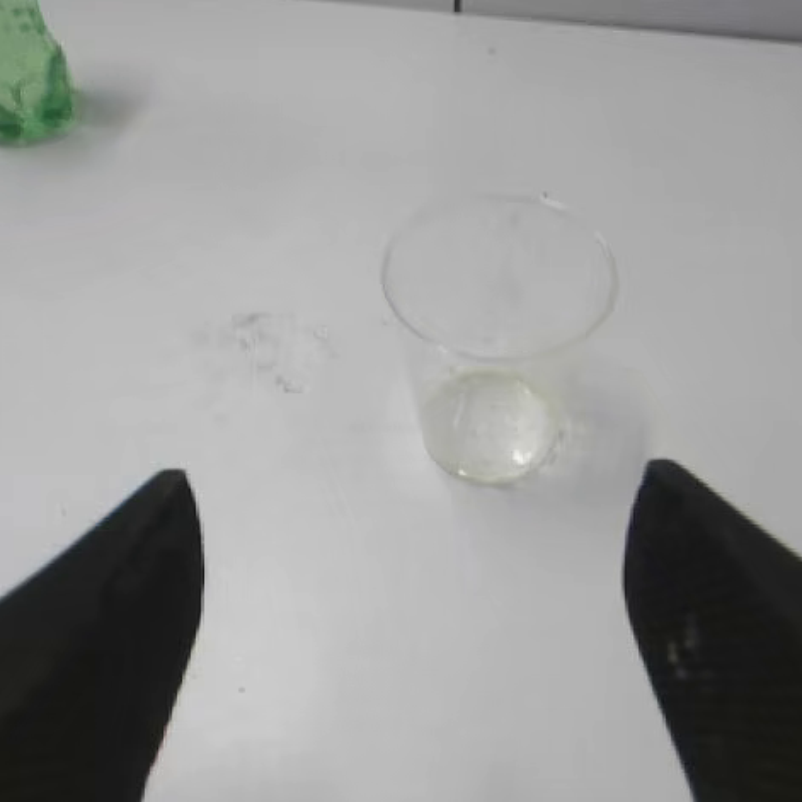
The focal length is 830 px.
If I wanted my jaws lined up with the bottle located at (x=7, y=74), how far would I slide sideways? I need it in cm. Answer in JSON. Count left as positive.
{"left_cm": 20}
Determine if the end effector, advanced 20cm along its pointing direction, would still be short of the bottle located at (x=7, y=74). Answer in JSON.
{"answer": true}
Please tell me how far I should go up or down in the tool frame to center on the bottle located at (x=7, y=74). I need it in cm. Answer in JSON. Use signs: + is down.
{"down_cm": -3}
